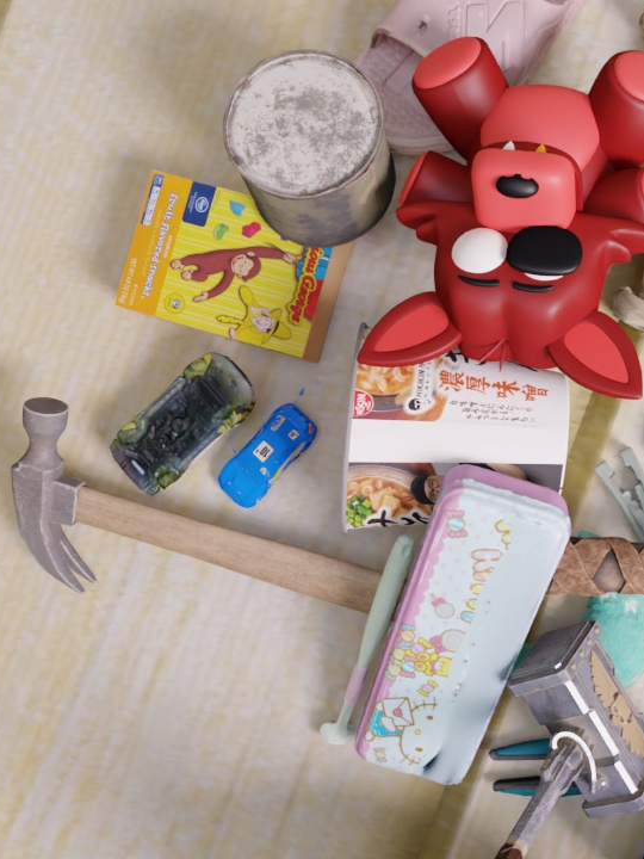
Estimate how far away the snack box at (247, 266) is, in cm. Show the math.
Endpoints: (133, 235), (337, 293)
Physical size ≈ 13.5 cm
Size in pixels = √((337 − 133)² + (293 − 235)²) = 212 px
Focal length ≈ 1090 px
Distance from the camera = focal length × physical size ÷ size in pixels = 1090 × 13.5 ÷ 212 = 69.4 cm
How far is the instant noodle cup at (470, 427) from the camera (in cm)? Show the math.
Endpoints: (345, 442), (568, 442)
Physical size ≈ 13.2 cm
Size in pixels = 568 − 345 = 223 px
Distance from the camera = focal length × physical size ÷ size in pixels = 1090 × 13.2 ÷ 223 = 64.5 cm
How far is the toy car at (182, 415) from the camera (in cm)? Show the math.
Endpoints: (126, 475), (240, 369)
Physical size ≈ 10.0 cm
Size in pixels = √((240 − 126)² + (475 − 369)²) = 156 px
Distance from the camera = focal length × physical size ÷ size in pixels = 1090 × 10.0 ÷ 156 = 69.9 cm
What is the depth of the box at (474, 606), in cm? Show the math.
Endpoints: (519, 479), (402, 773)
Physical size ≈ 18.1 cm
Size in pixels = √((519 − 402)² + (773 − 479)²) = 316 px
Distance from the camera = focal length × physical size ÷ size in pixels = 1090 × 18.1 ÷ 316 = 62.4 cm
